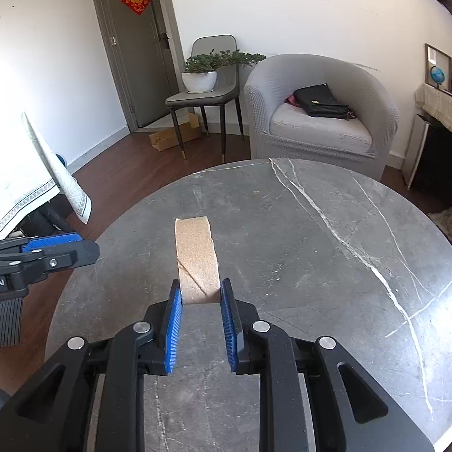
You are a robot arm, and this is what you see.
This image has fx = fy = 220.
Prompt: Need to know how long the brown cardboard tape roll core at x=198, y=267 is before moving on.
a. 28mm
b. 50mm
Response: b. 50mm

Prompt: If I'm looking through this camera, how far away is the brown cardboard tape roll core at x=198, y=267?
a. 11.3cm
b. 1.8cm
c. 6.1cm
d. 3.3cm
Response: a. 11.3cm

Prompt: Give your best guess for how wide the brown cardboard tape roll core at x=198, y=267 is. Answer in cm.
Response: 2.1cm

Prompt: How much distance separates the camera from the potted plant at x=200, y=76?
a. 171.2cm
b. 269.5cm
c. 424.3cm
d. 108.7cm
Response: d. 108.7cm

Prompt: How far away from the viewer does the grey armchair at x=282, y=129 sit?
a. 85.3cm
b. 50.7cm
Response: a. 85.3cm

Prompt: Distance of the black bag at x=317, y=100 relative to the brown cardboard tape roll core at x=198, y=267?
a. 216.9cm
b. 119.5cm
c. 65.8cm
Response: b. 119.5cm

